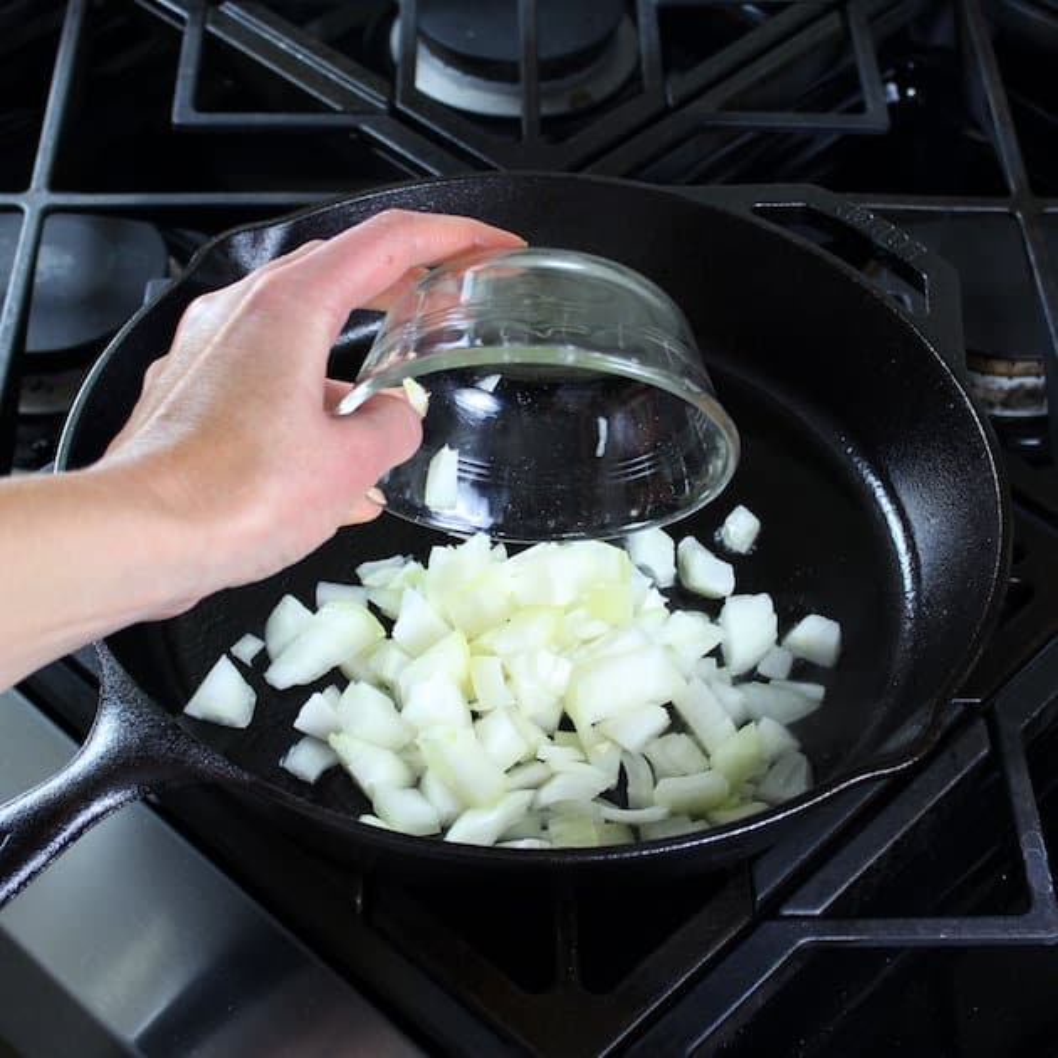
Q1. The onion piece at pixel (323, 645) to the skillet handle at pixel (882, 249), how far? A rough figure will do. Reply in plain English.
A1. Around 23 centimetres.

Q2. the skillet rim at pixel (640, 848) how wide
A rough figure will do. Reply in plain English.
A2. 25 centimetres

Q3. Measure longest side of the onion piece at pixel (323, 645). A rough figure will do. Reply in plain English.
A3. Around 4 centimetres, longest side.

Q4. Of the two, the skillet handle at pixel (882, 249) and the skillet rim at pixel (640, 848), which is closest to the camera? Reply in plain English.
A4. The skillet rim is closer.

Q5. How long is the skillet handle at pixel (882, 249) in reality? A rough figure will do. Reply in plain English.
A5. It measures roughly 10 centimetres.

Q6. Could you tell me how far apart the clear glass bowl at pixel (551, 398) and the skillet rim at pixel (640, 848) really are? A rough figure will do. Reply in plain English.
A6. Roughly 17 centimetres in a straight line.

Q7. gripper aperture needed for the clear glass bowl at pixel (551, 398)? A rough figure will do. Reply in plain English.
A7. 12 centimetres wide.

